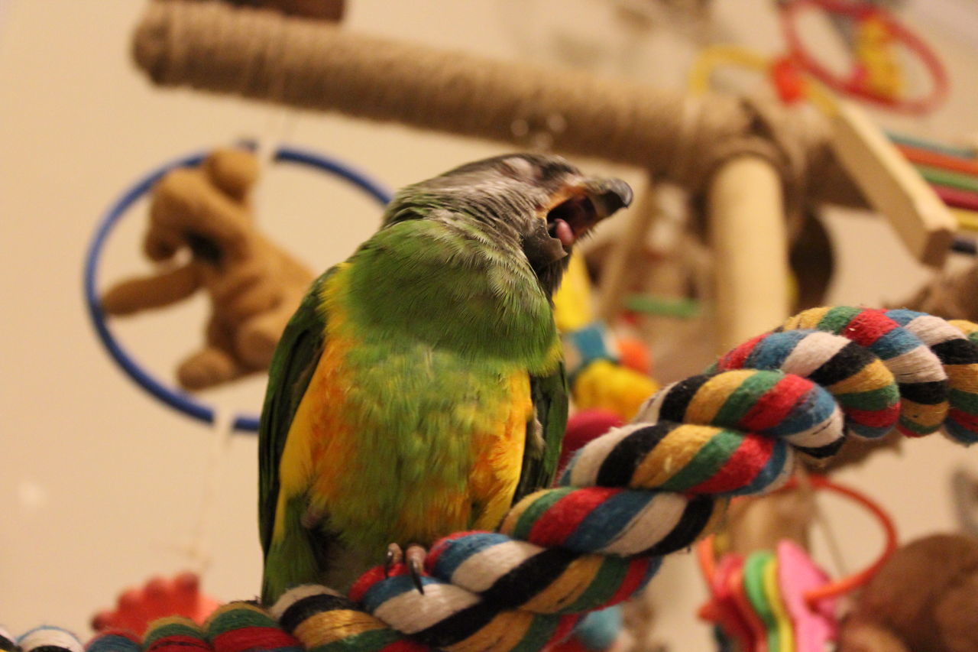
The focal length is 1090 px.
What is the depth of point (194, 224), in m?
0.583
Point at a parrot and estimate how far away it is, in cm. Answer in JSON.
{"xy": [422, 373], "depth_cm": 38.3}
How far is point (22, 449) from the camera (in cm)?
72.9
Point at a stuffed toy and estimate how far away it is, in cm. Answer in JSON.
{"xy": [215, 268], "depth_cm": 60.2}
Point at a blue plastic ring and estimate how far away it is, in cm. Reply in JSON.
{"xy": [125, 205], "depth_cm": 63.8}
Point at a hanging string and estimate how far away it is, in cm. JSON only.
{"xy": [210, 490], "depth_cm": 55.7}
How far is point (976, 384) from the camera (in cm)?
32.8
